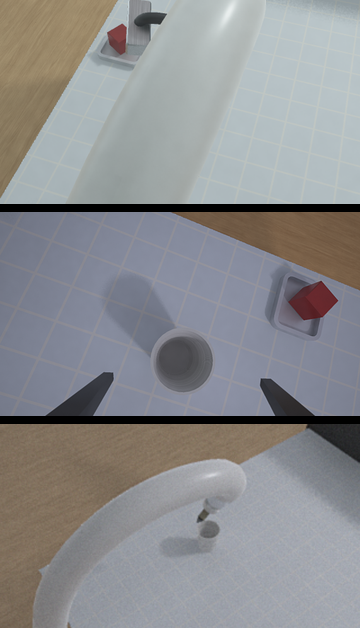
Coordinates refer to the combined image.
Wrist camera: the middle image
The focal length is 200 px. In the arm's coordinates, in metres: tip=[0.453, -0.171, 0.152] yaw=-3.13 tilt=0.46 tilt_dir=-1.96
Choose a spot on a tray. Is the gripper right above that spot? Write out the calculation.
Tray: pixel (288, 315)
Spot straight below the gripper: (162, 359)
Error right in the picture ≈ 0.204 m
Error up in the picture ≈ 0.075 m
Picture right, in the arm's axes = (cos(yaw), sin(yaw)) = (cos(-3.13), sin(-3.13)) = (-1.000, -0.012)
Picture up, in the arm's axes = (-sin(yaw), cos(yaw)) = (0.012, -1.000)
Move = error right × picture right + error up × picture up = 0.204 × (-1.000, -0.012) + 0.075 × (0.012, -1.000) = (-0.203, -0.077) m
Target = tip + move = (0.453, -0.171) + (-0.203, -0.077) = (0.250, -0.248) m
Length of the move = √((-0.203)² + (-0.077)²) = 0.217 m
Lined up (within 0.02 m)? 0.217 ≥ 0.02, so no
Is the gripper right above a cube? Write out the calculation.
Cube: pixel (313, 301)
Spot straight below the gripper: (162, 359)
Error right in the picture ≈ 0.216 m
Error up in the picture ≈ 0.090 m
Picture right, in the arm's axes = (cos(yaw), sin(yaw)) = (cos(-3.13), sin(-3.13)) = (-1.000, -0.012)
Picture up, in the arm's axes = (-sin(yaw), cos(yaw)) = (0.012, -1.000)
Move = error right × picture right + error up × picture up = 0.216 × (-1.000, -0.012) + 0.090 × (0.012, -1.000) = (-0.215, -0.093) m
Target = tip + move = (0.453, -0.171) + (-0.215, -0.093) = (0.238, -0.264) m
Length of the move = √((-0.215)² + (-0.093)²) = 0.234 m
Lined up (within 0.02 m)? 0.234 ≥ 0.02, so no
